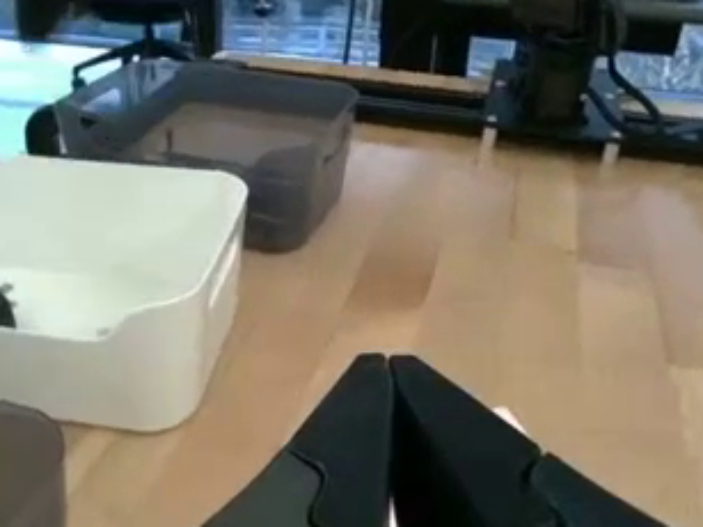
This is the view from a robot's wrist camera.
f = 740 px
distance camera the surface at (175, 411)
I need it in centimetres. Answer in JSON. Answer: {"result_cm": 35.0}
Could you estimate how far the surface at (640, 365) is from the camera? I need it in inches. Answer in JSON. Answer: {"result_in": 16.6}
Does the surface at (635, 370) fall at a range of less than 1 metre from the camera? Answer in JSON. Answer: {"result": true}
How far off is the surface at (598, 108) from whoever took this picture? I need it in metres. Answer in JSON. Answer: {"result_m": 0.716}
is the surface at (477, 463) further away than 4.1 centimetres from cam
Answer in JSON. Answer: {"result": true}
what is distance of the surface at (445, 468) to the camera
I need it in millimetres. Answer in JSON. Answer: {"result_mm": 72}
